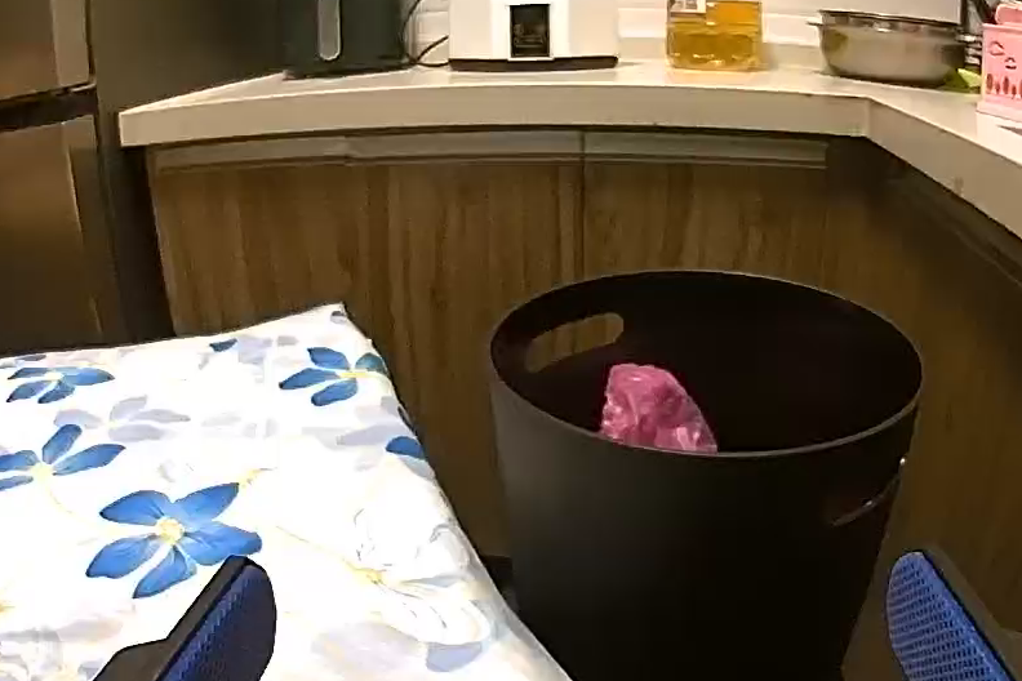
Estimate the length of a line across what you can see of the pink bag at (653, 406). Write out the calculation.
Physical size ≈ 6.3 cm
Endpoints: (603, 400), (701, 413)
Size in pixels = √((701 - 603)² + (413 - 400)²) = 99 px
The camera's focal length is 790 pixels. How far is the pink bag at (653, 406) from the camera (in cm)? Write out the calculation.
Distance = focal length × physical size / size in pixels = 790 × 6.3 / 99 = 50.3 cm
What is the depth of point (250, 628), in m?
0.103
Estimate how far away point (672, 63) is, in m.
1.199
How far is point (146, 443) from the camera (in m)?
0.426
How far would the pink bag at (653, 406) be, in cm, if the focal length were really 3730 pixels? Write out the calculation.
Distance = focal length × physical size / size in pixels = 3730 × 6.3 / 99 = 237.4 cm
